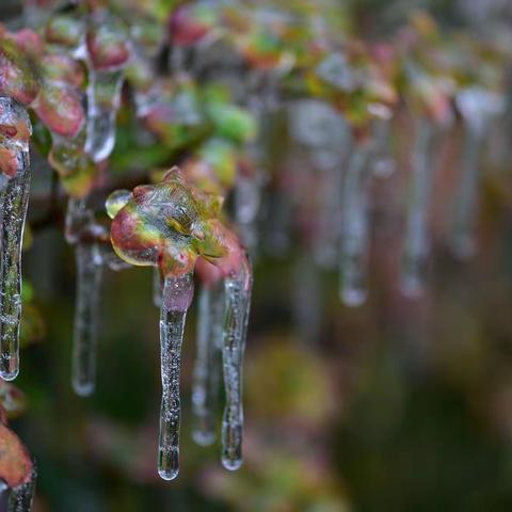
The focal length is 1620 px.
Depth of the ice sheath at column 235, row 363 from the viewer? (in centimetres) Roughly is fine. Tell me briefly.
Estimated at 31 centimeters.
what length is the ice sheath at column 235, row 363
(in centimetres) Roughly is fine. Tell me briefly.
Around 4 centimeters, longest side.
